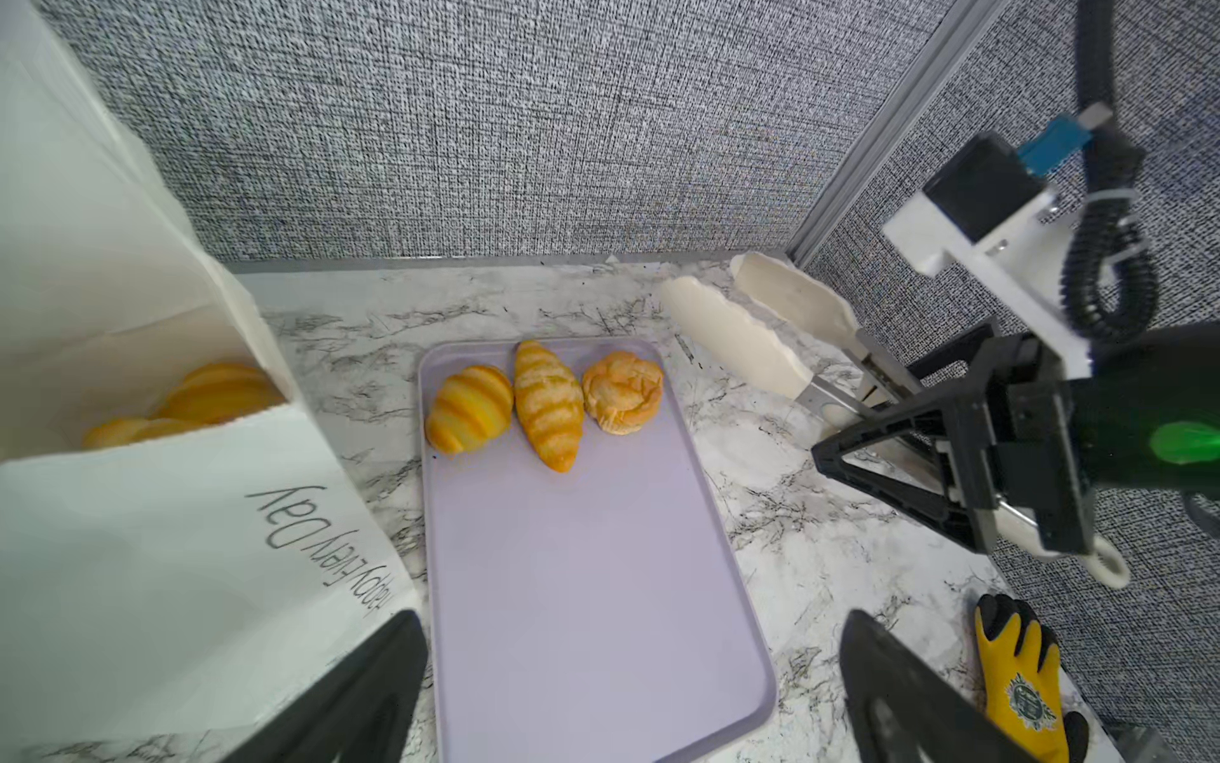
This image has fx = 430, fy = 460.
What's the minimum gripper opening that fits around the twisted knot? approx. 8.8 centimeters
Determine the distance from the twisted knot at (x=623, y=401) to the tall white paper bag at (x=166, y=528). approx. 32.9 centimeters
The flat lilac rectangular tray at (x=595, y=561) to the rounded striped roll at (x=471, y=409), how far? approx. 16.7 centimeters
